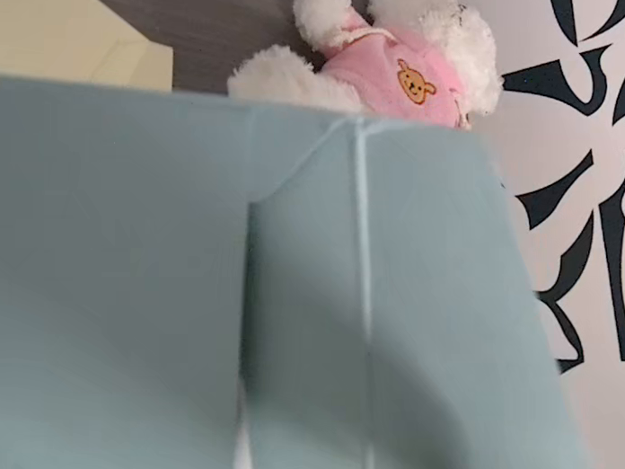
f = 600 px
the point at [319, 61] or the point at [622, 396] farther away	the point at [622, 396]
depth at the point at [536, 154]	0.691 m
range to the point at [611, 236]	0.626 m
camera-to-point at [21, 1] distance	0.378 m
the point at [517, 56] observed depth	0.704 m
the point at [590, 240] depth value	0.644 m
